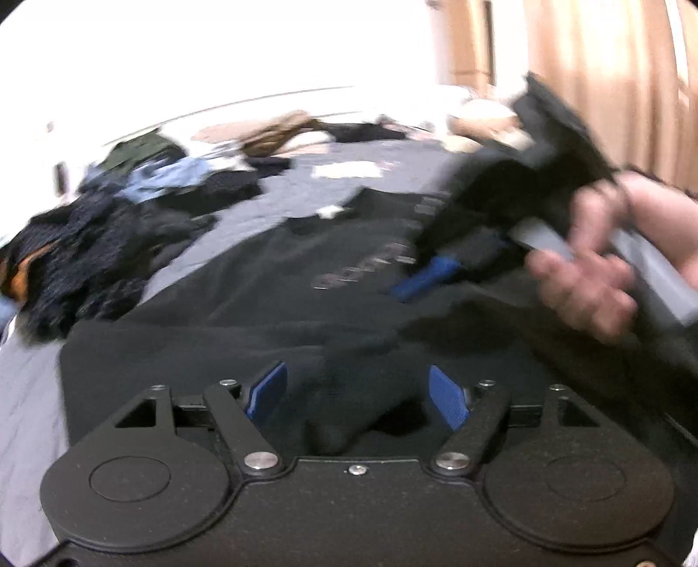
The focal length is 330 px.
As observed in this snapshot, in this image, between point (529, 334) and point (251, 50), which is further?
point (251, 50)

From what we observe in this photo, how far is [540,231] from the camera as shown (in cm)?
17.7

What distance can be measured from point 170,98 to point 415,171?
4.627ft

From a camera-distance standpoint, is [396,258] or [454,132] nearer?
[396,258]

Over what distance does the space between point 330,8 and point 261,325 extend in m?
2.068

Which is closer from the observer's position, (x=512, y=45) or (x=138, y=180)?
(x=138, y=180)

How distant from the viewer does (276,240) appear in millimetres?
461

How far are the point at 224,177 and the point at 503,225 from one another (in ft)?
2.394

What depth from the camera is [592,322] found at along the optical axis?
13.6 centimetres

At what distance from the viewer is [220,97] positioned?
1413 millimetres

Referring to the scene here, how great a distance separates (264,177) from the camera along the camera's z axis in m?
0.970

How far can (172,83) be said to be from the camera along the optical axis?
127.2 cm

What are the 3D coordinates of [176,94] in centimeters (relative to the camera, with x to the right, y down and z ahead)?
(-96.1, -102.5, 130.6)

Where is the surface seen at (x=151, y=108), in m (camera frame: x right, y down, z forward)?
(-1.093, -0.948, 1.275)

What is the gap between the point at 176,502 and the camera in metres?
0.044

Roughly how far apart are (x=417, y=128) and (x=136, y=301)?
1950 millimetres

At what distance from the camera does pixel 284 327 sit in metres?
0.281

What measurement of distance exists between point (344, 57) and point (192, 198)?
1.530 m

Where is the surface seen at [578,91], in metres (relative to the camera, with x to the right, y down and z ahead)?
(1.156, -1.028, 1.181)

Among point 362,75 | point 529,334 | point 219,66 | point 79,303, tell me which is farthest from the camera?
point 362,75

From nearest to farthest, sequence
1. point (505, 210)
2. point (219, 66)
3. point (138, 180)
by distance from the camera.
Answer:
1. point (505, 210)
2. point (138, 180)
3. point (219, 66)

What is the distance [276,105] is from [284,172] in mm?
850

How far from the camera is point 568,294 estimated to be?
148 mm
